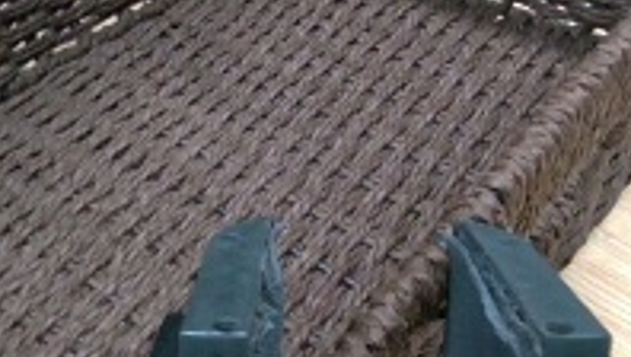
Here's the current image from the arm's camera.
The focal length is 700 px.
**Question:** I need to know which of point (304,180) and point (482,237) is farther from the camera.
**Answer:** point (304,180)

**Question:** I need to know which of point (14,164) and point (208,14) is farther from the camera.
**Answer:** point (208,14)

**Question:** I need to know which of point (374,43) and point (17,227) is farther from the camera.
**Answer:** point (374,43)

